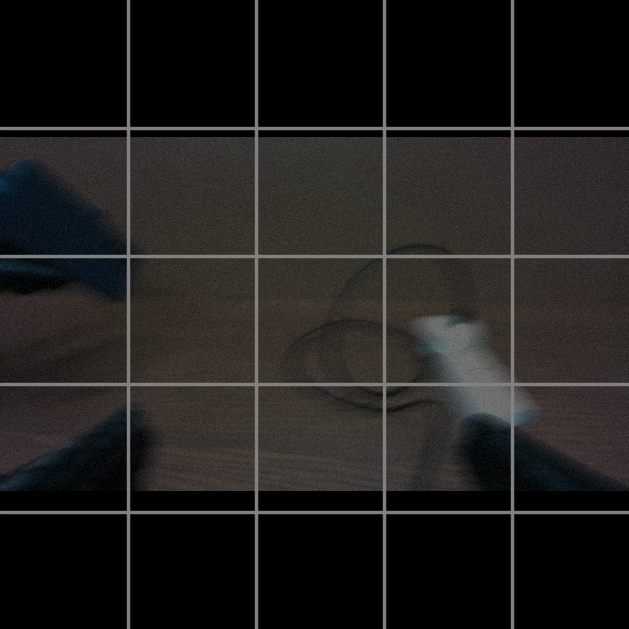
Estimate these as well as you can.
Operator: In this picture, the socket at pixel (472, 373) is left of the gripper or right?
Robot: right
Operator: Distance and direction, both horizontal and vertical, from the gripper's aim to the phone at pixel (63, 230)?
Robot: 261 millimeters left, 12 millimeters up
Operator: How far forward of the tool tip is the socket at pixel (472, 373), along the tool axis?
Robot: 228 millimeters
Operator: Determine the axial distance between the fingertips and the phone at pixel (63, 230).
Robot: 262 millimeters
